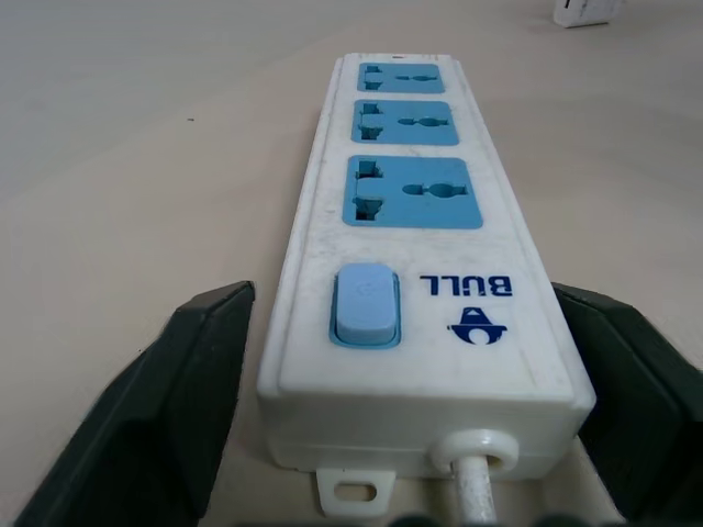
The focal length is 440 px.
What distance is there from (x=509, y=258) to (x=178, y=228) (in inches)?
4.55

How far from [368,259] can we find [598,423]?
5.2 cm

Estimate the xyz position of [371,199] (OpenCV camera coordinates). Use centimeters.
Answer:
(0.5, -1.7, 10.8)

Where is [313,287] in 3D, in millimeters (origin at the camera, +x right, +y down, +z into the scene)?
(-8, 4, 85)

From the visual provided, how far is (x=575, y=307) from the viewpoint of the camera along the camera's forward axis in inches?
3.34

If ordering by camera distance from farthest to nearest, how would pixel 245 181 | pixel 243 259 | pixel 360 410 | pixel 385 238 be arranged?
pixel 245 181 > pixel 243 259 > pixel 385 238 > pixel 360 410

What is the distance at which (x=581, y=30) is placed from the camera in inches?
13.12

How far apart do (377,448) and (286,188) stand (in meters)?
0.120

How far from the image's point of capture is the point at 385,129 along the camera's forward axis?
0.449 ft

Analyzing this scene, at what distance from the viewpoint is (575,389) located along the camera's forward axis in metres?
0.070

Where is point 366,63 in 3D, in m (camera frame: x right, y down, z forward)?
(0.006, -0.087, 0.184)

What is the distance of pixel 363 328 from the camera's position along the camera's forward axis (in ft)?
0.246

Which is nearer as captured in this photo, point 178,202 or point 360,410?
point 360,410

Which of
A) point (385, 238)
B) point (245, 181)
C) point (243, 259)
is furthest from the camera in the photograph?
point (245, 181)

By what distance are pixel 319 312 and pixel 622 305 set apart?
0.185ft

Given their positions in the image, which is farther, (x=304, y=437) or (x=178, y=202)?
(x=178, y=202)

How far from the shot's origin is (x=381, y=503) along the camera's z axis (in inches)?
3.34

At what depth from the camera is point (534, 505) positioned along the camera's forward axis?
0.293ft

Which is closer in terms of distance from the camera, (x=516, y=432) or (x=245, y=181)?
(x=516, y=432)

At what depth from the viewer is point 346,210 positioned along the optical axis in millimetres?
105

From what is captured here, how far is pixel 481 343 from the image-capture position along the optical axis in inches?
3.02

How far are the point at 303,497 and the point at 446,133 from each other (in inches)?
4.27
